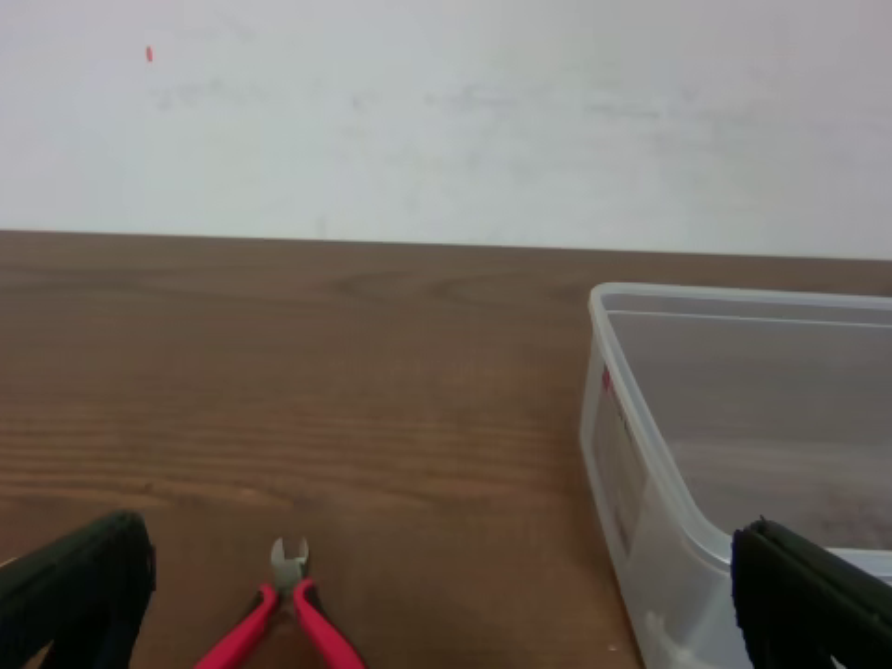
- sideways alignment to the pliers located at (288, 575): Left: 3 in
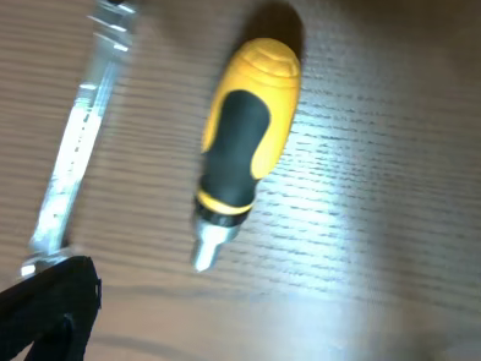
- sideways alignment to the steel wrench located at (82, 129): Left: 4 in
